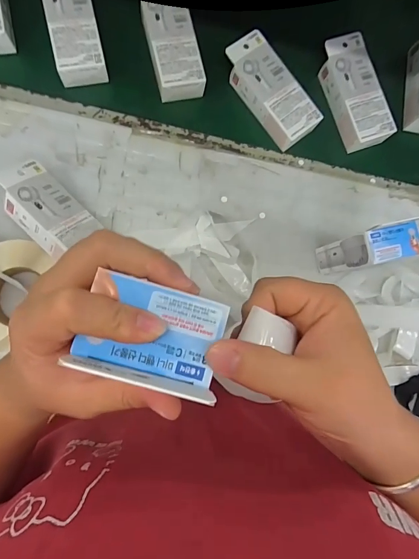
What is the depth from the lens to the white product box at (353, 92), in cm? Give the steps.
Edge pixels: (332, 38), (373, 145)
Physical size across the view ≈ 19.1 cm
Size in the image = √((373 - 332)² + (145 - 38)²) = 115 px
Focal length ≈ 350 px
Distance = focal length · physical size / size in the image = 350 · 19.1 / 115 = 58.1 cm
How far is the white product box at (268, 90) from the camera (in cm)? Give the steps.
Edge pixels: (233, 42), (304, 137)
Physical size across the view ≈ 18.9 cm
Size in the image = √((304 - 233)² + (137 - 42)²) = 119 px
Distance = focal length · physical size / size in the image = 350 · 18.9 / 119 = 55.6 cm
